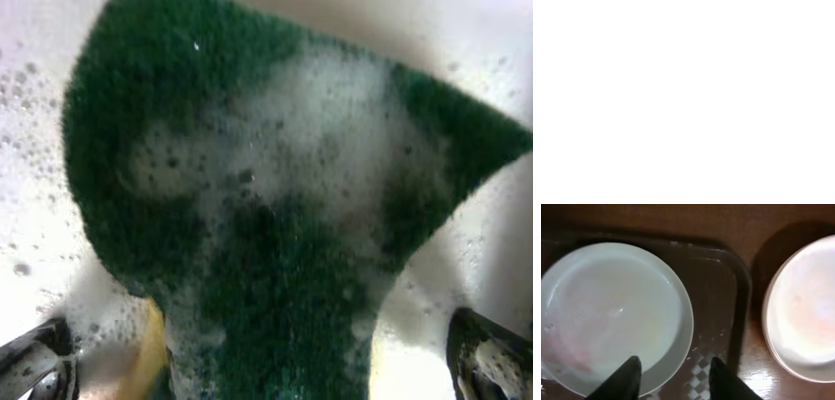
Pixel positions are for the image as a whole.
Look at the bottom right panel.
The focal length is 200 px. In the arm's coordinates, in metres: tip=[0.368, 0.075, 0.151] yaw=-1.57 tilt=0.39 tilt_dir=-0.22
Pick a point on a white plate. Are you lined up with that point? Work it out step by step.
White plate: pixel (822, 302)
Where the gripper would land: (663, 315)
Offset right in the image ~ 0.219 m
Offset up in the image ~ 0.018 m
Image right, in the arm's axes = (cos(yaw), sin(yaw)) = (cos(-1.57), sin(-1.57)) = (0.001, -1.000)
Image up, in the arm's axes = (-sin(yaw), cos(yaw)) = (1.000, 0.001)
Move = offset right * image right + offset up * image up = 0.219 * (0.001, -1.000) + 0.018 * (1.000, 0.001) = (0.018, -0.219) m
Goal = tip + move = (0.368, 0.075) + (0.018, -0.219) = (0.386, -0.144) m
Length of the move = sqrt(0.018**2 + (-0.219)**2) = 0.220 m
Lined up (within 0.02 m)? 0.220 >= 0.02, so no
